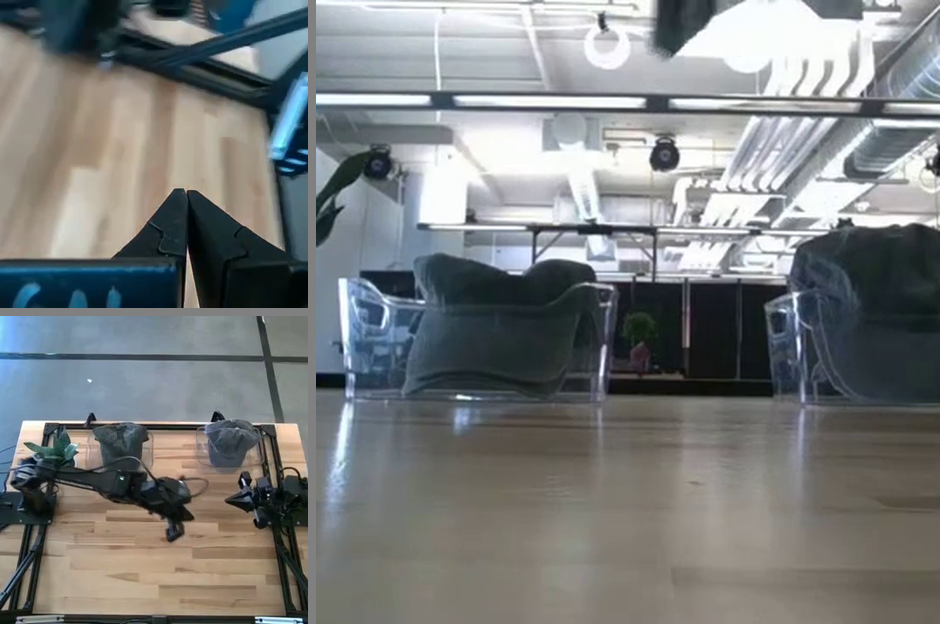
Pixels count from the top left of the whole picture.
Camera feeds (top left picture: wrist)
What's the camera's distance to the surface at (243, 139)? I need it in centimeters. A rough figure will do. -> It's 48 cm away.
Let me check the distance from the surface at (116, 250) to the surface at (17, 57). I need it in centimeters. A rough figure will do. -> I get 31 cm.
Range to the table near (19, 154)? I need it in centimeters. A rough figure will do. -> Looks like 35 cm.
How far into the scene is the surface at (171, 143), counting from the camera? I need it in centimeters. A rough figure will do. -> It's 43 cm away.
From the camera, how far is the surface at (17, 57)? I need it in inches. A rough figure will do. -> The camera is 16 in from the surface at (17, 57).
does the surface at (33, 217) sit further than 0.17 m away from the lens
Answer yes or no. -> Yes
